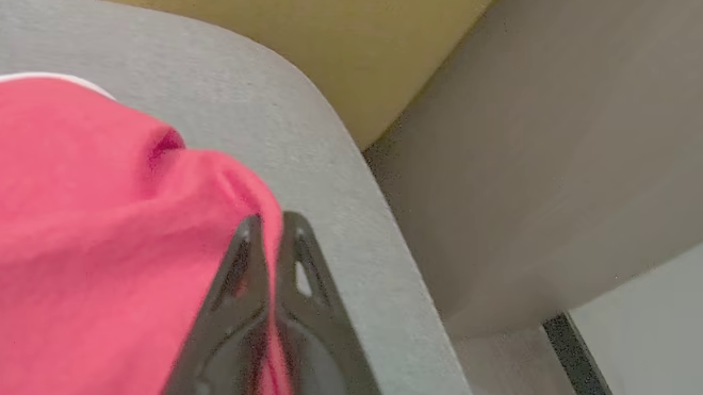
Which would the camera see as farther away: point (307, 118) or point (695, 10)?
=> point (695, 10)
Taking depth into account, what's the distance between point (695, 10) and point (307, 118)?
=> around 27 cm
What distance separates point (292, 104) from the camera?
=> around 28 cm
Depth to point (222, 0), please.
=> around 34 cm
